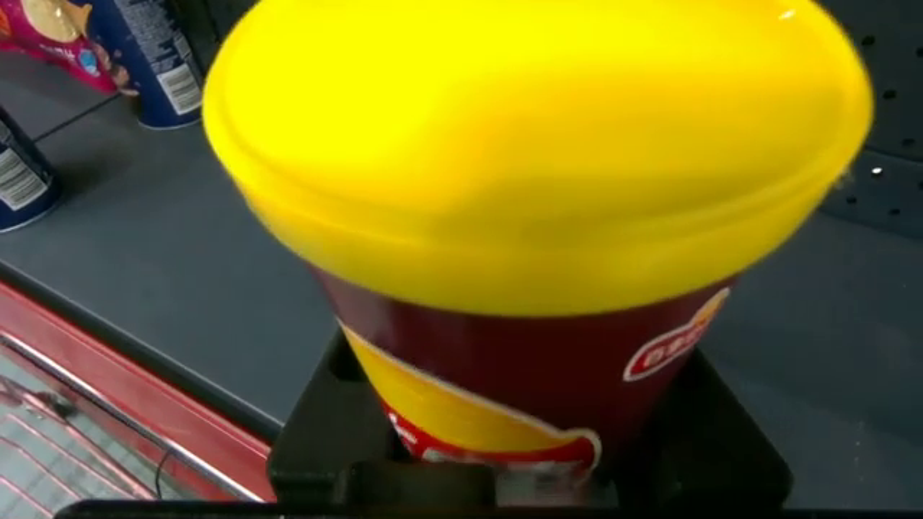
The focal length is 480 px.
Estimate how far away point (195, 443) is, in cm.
23.7
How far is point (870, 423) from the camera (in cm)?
23.7
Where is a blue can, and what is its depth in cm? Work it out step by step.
Position in the image: (133, 30)
Edge pixels: (110, 74), (179, 28)
Span in pixels = √((179 − 110)² + (74 − 28)²) = 83 px
Physical span ≈ 6.1 cm
Depth = focal length × physical span ÷ span in pixels = 480 × 6.1 ÷ 83 = 35.3 cm
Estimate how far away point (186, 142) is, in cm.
37.2
